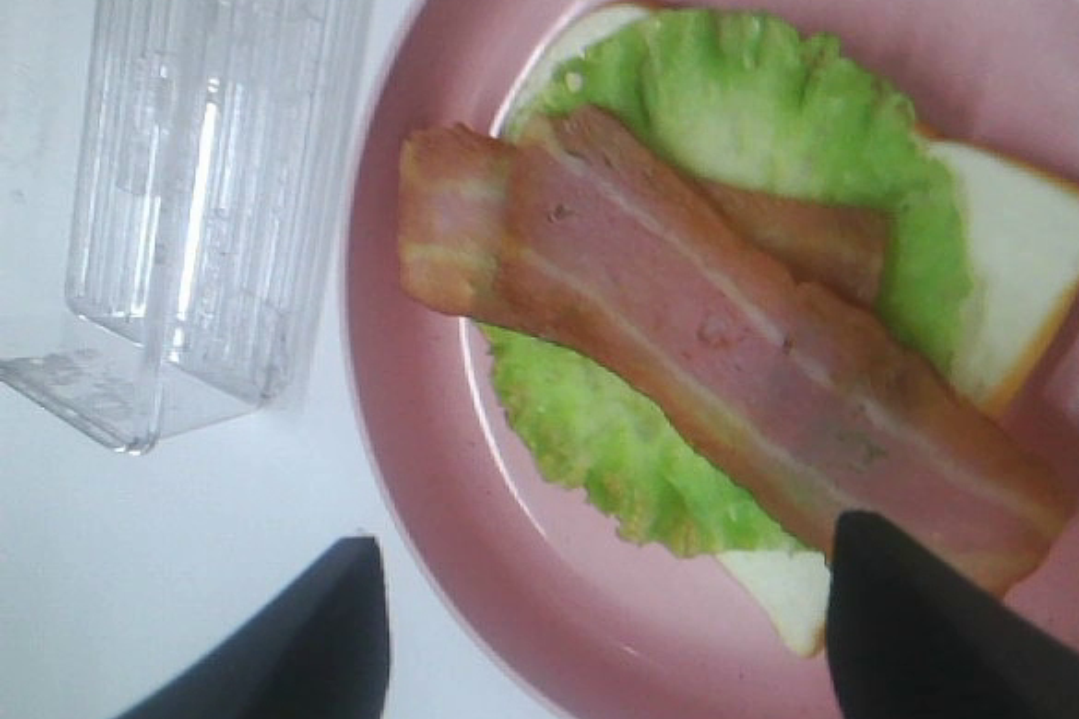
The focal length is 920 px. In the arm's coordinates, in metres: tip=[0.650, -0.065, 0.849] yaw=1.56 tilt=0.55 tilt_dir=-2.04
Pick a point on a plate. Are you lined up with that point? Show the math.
Plate: pixel (1030, 52)
Where the gripper would land: (761, 462)
Gap right in the image ~ 0.042 m
Gap up in the image ~ 0.081 m
Image right, in the arm's axes = (cos(yaw), sin(yaw)) = (cos(1.56), sin(1.56)) = (0.011, 1.000)
Image up, in the arm's axes = (-sin(yaw), cos(yaw)) = (-1.000, 0.011)
Move = gap right * image right + gap up * image up = 0.042 * (0.011, 1.000) + 0.081 * (-1.000, 0.011) = (-0.081, 0.043) m
New position = tip + move = (0.650, -0.065) + (-0.081, 0.043) = (0.569, -0.022) m
Length of the move = sqrt((-0.081)**2 + 0.043**2) = 0.092 m
Lined up (within 0.02 m)? 0.092 >= 0.02, so no
